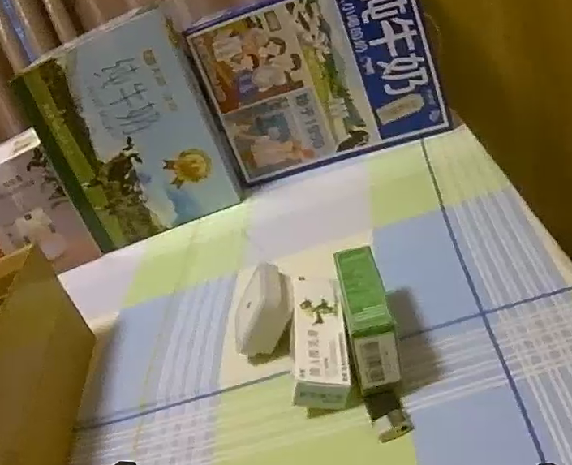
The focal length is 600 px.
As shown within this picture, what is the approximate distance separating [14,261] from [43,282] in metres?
0.045

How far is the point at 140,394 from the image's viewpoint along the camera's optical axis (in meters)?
0.517

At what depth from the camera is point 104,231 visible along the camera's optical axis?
0.780 metres

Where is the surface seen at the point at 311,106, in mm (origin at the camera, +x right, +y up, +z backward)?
(29, 156, -743)

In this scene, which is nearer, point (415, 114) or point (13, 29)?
point (415, 114)

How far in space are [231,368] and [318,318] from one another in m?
0.094

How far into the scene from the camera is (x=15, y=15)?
57.87 inches

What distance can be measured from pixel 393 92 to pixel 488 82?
7.29 inches

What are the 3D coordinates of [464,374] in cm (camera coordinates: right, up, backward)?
(12.5, -9.8, -40.3)

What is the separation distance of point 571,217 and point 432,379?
0.639 m

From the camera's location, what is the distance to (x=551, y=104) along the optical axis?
83.2cm

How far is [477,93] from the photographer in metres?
0.824

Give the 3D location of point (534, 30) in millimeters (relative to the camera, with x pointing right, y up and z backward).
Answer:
(342, 298, -782)

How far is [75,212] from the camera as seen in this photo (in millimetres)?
764

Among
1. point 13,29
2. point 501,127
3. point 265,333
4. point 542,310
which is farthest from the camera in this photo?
point 13,29

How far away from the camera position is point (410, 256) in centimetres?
54.7

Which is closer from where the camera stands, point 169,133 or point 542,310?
point 542,310

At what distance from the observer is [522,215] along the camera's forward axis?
538 mm

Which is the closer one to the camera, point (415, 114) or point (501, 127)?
point (415, 114)

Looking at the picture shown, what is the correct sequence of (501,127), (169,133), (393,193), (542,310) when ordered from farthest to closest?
(501,127)
(169,133)
(393,193)
(542,310)

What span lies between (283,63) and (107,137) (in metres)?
0.229

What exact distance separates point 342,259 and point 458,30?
1.549 feet

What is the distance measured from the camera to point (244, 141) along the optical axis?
77.1cm
